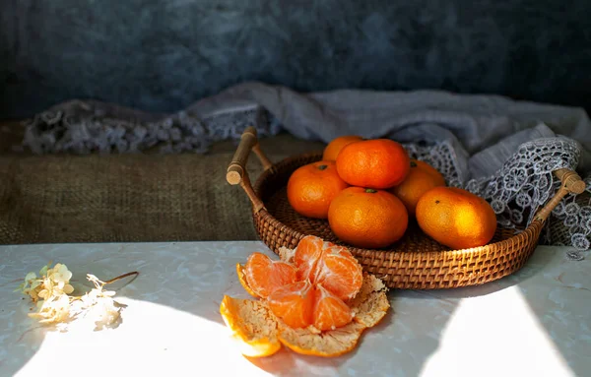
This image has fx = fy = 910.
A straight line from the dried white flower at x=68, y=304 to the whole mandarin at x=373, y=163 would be 28.0 cm long.
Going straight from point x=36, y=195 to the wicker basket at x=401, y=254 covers 48.6 cm.
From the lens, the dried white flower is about 71.9 cm away.
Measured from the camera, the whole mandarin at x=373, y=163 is 79.1 cm away.
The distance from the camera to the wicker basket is 74.7 cm.
